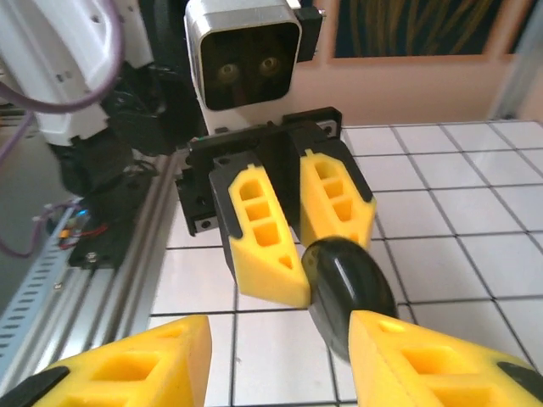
### Forward gap along the tool axis between gripper tips and the tile @ (282,354) (cm)? No need to be exact.
17 centimeters.

### how much do we translate the arm in the plane perpendicular to the gripper's axis to target the tile @ (282,354)
I need it in cm. No need to be exact.
1 centimeter to the right, 22 centimeters down.

